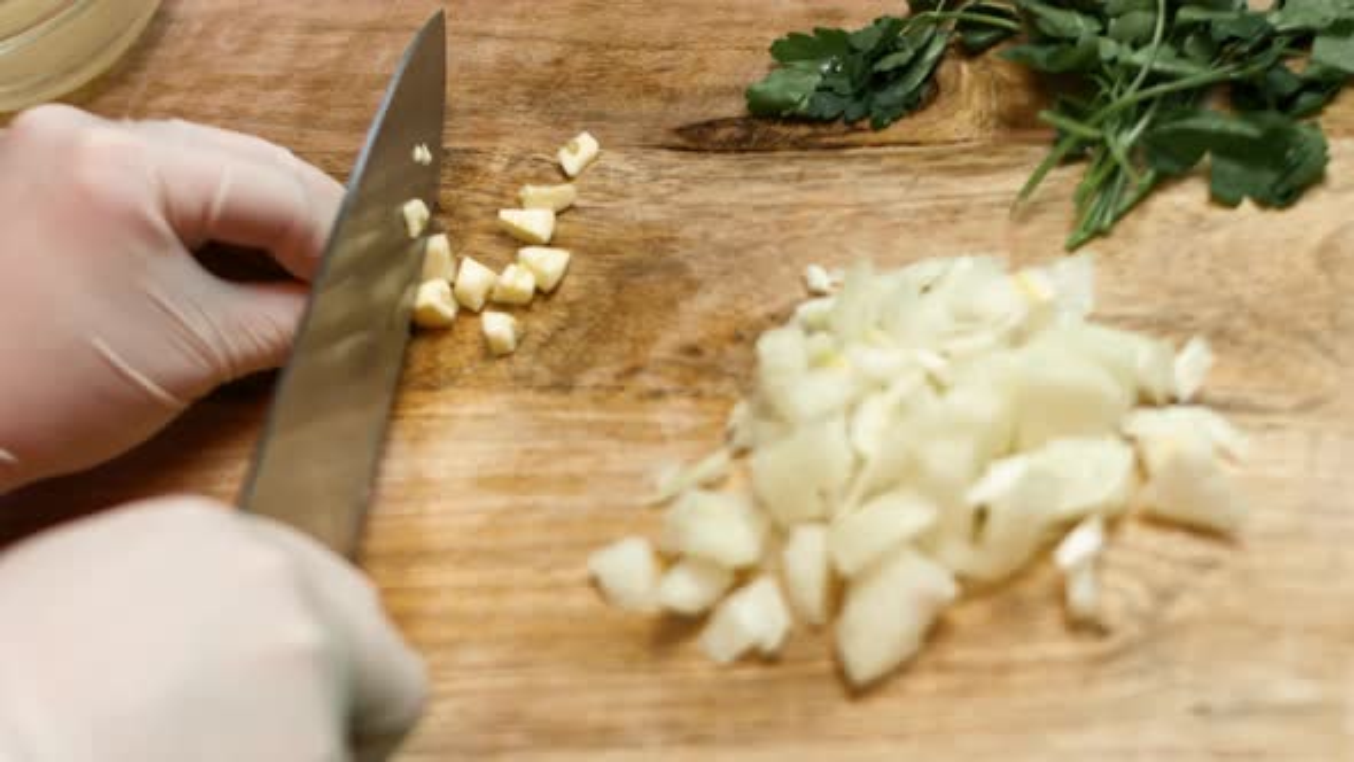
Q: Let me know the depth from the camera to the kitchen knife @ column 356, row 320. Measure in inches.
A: roughly 21.1 in
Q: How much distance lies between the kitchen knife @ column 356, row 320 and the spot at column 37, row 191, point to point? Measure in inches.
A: roughly 4.0 in
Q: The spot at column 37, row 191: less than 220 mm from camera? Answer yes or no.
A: no
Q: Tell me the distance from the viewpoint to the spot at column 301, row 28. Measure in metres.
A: roughly 0.667 m
